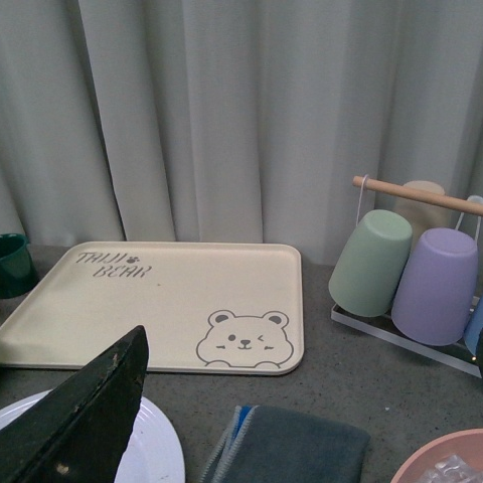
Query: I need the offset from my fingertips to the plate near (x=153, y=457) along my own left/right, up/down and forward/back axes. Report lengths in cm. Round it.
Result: left 11, down 26, forward 13
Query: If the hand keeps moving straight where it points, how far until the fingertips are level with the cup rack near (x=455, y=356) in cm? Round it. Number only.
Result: 25
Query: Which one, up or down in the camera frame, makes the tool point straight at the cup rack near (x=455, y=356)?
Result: down
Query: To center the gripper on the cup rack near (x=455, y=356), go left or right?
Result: right
